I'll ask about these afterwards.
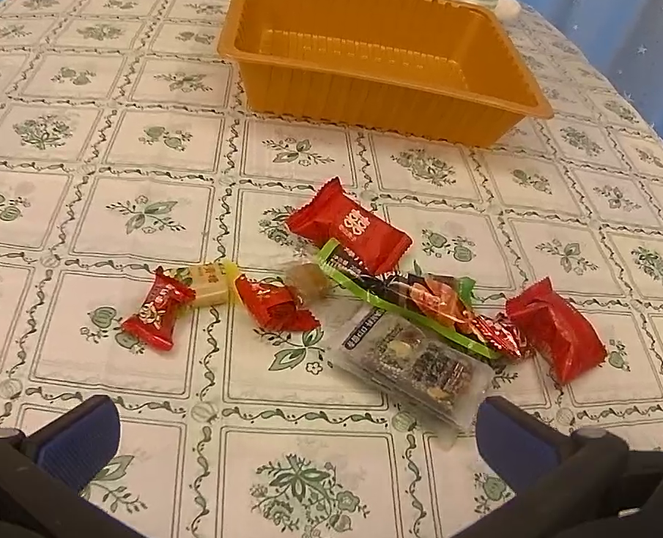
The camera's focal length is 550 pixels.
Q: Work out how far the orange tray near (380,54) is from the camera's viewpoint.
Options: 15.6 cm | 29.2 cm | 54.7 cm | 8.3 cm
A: 54.7 cm
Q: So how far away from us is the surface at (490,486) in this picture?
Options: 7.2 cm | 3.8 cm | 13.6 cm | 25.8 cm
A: 25.8 cm
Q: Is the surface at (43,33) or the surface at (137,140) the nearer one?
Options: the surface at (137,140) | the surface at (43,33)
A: the surface at (137,140)
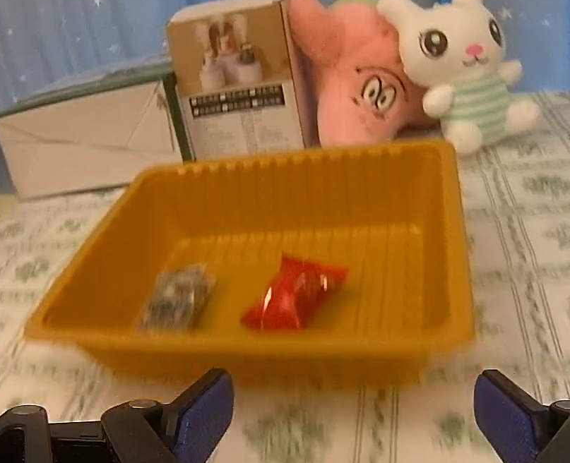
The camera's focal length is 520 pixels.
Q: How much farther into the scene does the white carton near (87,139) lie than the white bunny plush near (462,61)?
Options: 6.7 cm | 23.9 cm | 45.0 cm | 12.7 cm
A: 12.7 cm
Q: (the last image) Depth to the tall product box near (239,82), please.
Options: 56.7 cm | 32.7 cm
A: 56.7 cm
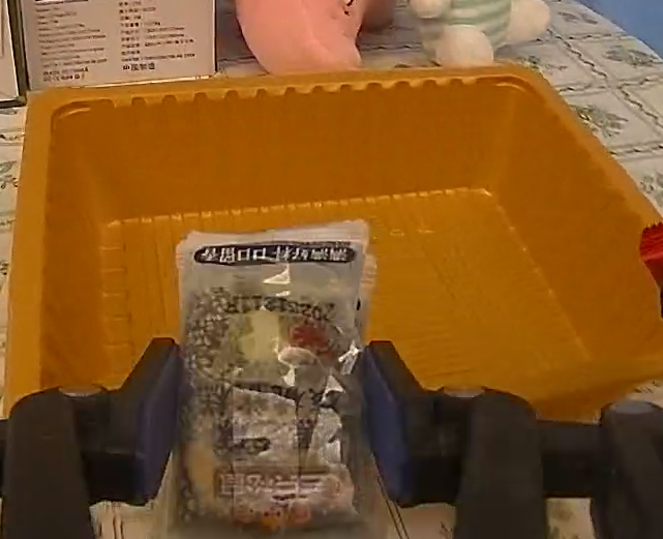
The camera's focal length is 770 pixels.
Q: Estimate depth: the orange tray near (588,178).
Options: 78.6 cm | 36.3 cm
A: 36.3 cm
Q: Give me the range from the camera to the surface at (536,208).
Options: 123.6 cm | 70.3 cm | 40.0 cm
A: 40.0 cm
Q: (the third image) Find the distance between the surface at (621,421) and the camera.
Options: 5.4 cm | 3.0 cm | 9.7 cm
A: 9.7 cm
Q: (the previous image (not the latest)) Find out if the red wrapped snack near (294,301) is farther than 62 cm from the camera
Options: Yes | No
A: No
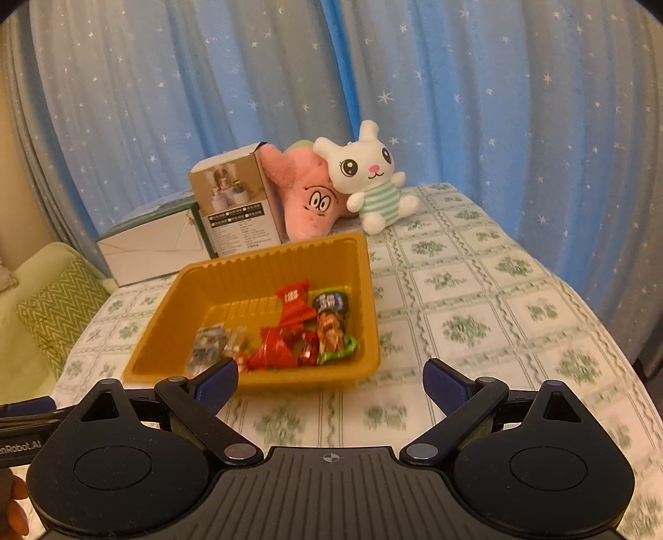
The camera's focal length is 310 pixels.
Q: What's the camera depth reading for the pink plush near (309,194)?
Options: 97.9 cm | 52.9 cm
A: 52.9 cm
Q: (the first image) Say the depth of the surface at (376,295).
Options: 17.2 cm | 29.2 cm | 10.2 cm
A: 29.2 cm
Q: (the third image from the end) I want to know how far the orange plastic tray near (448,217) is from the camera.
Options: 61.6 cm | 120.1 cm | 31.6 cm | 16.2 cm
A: 31.6 cm
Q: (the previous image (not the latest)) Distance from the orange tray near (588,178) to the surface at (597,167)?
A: 0.8 cm.
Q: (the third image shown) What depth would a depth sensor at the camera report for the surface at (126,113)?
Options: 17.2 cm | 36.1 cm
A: 36.1 cm
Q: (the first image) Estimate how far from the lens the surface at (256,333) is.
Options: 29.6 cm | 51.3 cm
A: 29.6 cm
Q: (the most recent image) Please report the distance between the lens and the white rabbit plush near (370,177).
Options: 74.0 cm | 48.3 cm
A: 48.3 cm
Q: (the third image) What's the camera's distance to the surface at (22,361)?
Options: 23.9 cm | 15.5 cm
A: 23.9 cm
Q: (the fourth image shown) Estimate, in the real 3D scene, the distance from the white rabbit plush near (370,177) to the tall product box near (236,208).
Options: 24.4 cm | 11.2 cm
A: 24.4 cm
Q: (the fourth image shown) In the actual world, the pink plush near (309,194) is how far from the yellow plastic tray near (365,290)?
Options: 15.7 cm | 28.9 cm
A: 28.9 cm
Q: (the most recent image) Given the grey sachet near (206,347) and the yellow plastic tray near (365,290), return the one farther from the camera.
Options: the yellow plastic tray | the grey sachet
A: the grey sachet
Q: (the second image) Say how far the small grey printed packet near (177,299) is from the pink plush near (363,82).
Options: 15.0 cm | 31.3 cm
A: 31.3 cm
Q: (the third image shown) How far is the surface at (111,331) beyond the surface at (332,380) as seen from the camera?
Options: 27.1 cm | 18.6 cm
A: 18.6 cm
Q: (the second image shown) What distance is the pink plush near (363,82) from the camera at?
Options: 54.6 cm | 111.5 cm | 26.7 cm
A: 54.6 cm
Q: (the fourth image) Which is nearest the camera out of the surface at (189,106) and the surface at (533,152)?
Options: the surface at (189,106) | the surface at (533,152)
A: the surface at (533,152)
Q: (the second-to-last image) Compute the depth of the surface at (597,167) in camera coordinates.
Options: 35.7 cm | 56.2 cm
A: 35.7 cm
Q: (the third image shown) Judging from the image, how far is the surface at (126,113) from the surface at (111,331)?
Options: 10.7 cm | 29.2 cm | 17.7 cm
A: 10.7 cm
